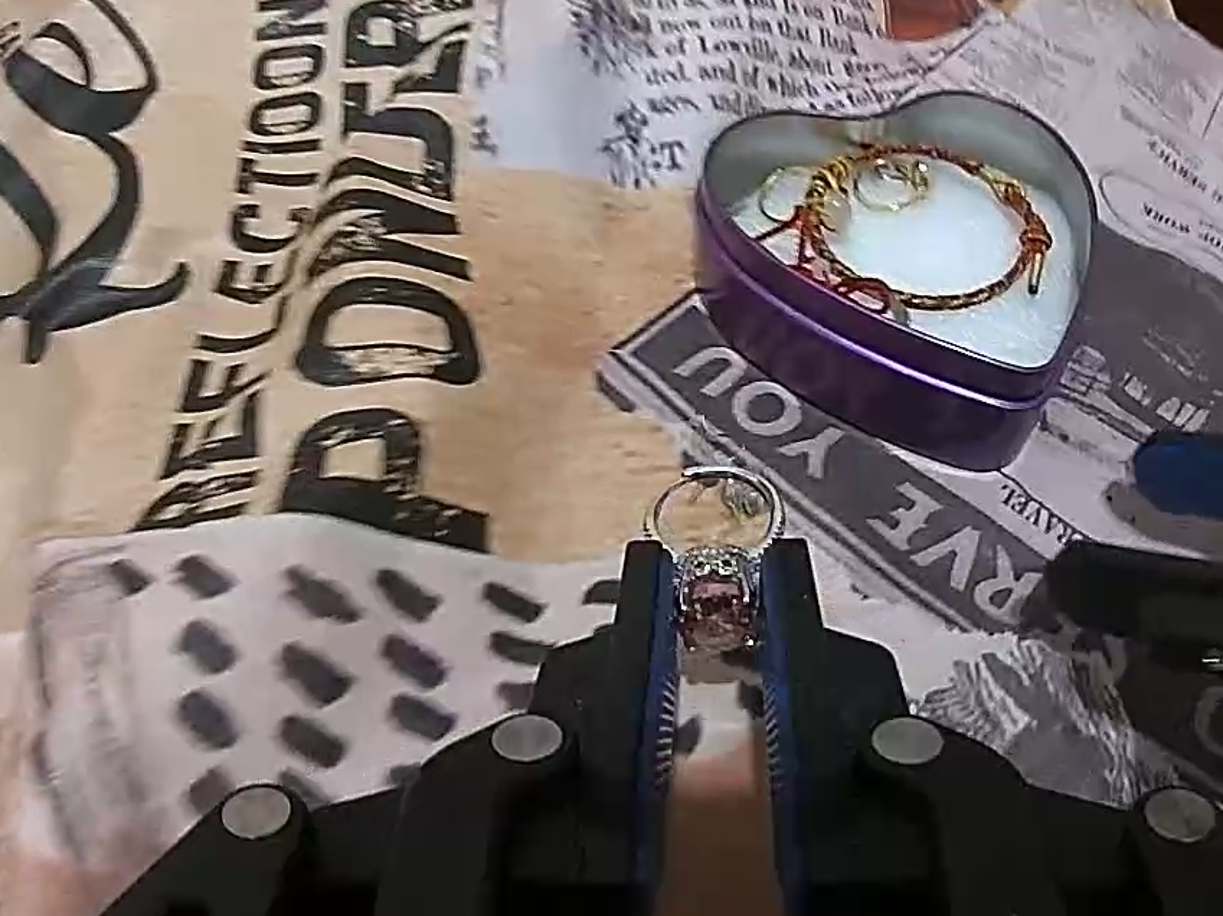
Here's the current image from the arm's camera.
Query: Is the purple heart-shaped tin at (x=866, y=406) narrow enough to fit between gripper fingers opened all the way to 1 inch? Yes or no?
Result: No.
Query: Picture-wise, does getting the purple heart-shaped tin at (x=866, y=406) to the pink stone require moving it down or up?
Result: down
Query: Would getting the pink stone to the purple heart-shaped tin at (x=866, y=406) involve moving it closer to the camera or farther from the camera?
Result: farther
